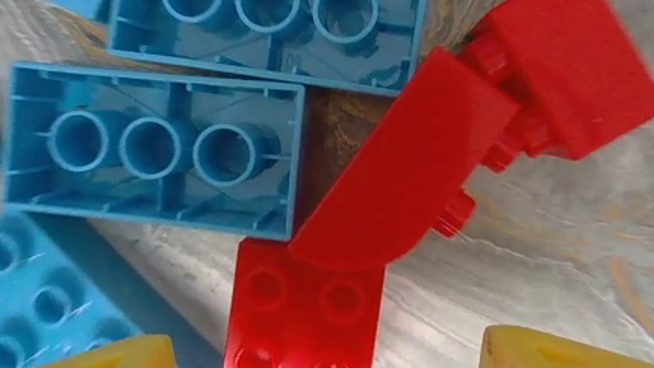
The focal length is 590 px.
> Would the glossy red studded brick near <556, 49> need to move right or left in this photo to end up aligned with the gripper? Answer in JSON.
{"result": "left"}
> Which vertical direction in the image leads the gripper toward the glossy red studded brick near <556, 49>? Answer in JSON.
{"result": "up"}
